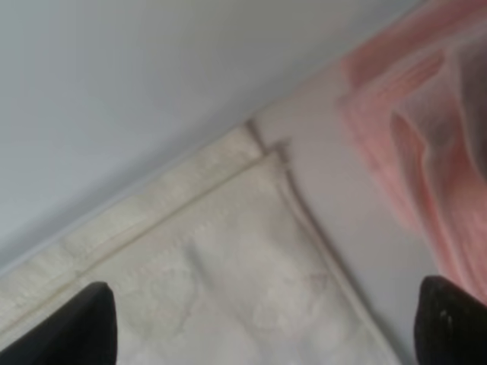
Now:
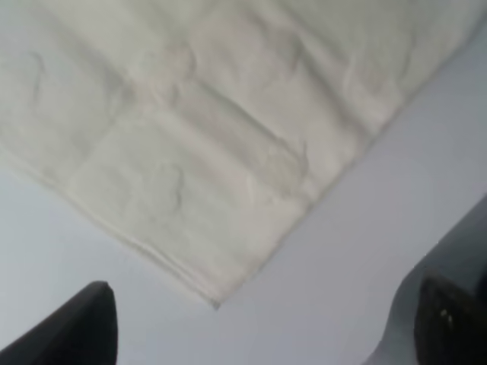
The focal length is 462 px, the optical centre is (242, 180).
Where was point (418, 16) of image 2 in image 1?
out of view
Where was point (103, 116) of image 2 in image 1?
out of view
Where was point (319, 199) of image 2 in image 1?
out of view
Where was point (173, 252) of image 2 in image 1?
out of view
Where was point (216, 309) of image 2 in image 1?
out of view
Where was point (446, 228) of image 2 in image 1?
out of view
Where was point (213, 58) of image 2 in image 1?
out of view
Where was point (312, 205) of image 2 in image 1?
out of view
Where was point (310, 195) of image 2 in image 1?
out of view
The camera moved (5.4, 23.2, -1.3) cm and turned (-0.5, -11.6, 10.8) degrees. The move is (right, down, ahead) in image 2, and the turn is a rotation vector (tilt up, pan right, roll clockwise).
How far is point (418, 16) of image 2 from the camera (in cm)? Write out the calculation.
Same point in image 1: out of view, so can't triangulate
Estimated depth: about 26.3 cm
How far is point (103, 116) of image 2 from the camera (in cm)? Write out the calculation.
Same point in image 1: out of view, so can't triangulate
Estimated depth: about 23.8 cm
